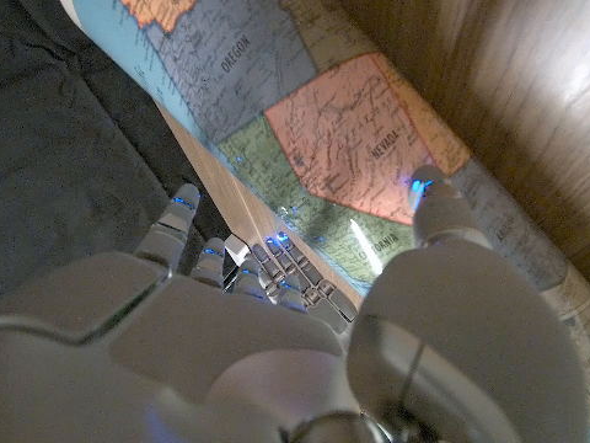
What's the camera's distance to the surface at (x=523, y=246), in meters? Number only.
0.154

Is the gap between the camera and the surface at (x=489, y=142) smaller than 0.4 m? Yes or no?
Yes.

